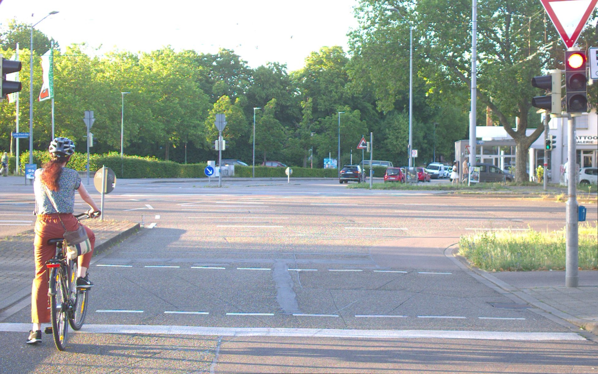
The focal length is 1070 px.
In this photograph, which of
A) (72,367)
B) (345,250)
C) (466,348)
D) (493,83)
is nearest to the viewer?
(72,367)

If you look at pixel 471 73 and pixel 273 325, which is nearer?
pixel 273 325

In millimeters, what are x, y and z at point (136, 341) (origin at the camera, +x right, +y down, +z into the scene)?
(-1431, 1401, 9500)

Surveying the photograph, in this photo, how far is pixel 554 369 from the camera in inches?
335

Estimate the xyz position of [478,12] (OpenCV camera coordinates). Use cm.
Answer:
(1113, -1041, 6541)

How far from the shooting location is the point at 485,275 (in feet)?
53.0

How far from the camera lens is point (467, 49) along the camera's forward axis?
209 ft

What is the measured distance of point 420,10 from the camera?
64.2 meters

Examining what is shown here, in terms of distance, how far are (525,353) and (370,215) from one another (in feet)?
66.1

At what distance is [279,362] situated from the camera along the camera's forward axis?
8.68 m

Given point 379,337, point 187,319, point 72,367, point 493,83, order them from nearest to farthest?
point 72,367, point 379,337, point 187,319, point 493,83

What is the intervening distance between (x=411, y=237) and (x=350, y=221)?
4.08 meters

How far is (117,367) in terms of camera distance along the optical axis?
8.30 metres

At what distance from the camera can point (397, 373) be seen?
8288mm

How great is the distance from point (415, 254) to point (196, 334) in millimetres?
9856

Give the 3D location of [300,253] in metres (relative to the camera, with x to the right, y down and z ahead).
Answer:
(0.06, 1.21, 18.45)

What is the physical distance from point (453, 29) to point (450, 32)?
1.22ft

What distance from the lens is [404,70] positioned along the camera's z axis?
65251 mm

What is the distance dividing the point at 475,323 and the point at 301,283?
370 centimetres

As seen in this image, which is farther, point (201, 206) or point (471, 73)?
point (471, 73)

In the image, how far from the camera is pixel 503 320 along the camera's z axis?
11.4 m

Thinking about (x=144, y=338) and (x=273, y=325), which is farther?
(x=273, y=325)

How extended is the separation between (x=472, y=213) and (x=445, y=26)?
34.9m
